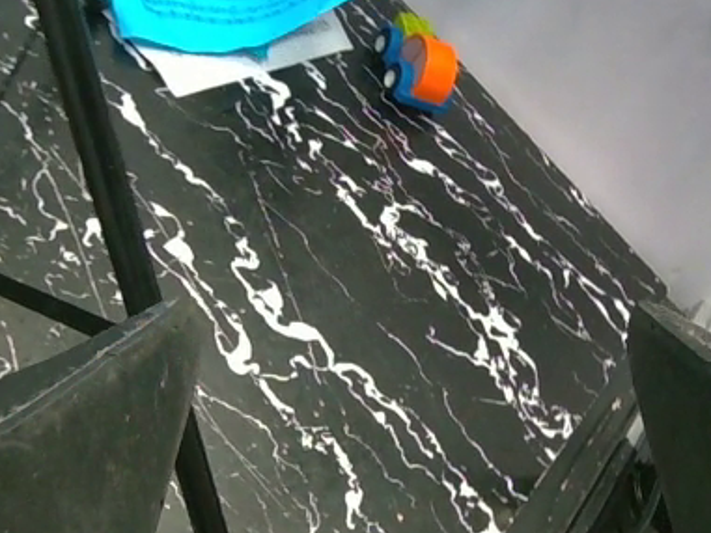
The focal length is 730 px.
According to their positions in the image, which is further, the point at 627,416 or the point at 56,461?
the point at 627,416

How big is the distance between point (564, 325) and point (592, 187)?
211 mm

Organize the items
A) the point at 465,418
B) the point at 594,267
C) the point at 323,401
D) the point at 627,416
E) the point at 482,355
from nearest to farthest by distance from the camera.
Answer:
the point at 323,401 → the point at 465,418 → the point at 482,355 → the point at 627,416 → the point at 594,267

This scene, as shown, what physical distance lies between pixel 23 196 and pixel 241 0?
0.273 metres

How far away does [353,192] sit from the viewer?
552mm

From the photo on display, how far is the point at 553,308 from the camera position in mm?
595

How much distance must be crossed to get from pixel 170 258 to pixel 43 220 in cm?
7.0

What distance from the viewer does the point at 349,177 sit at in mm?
561

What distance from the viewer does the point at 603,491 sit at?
1.660 feet

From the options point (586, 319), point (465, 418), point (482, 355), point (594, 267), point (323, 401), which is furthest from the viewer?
point (594, 267)

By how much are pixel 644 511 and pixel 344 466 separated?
22.8cm

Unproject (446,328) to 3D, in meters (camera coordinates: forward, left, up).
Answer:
(0.520, -0.066, -0.044)

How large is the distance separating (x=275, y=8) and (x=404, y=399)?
0.352m

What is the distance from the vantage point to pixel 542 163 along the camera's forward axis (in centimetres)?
72.3

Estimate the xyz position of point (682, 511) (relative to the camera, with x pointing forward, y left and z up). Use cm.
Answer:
(11.8, -5.4, -4.1)

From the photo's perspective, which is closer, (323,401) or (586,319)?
(323,401)

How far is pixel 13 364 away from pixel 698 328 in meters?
0.327

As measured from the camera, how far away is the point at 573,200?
71.4 cm

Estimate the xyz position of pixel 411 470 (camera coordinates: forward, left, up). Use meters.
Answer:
(0.437, -0.034, -0.120)

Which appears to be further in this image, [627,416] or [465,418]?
[627,416]

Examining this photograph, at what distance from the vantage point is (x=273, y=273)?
0.471 meters

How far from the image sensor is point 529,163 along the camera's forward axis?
0.710 m

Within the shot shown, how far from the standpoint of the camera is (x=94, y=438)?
0.353 ft
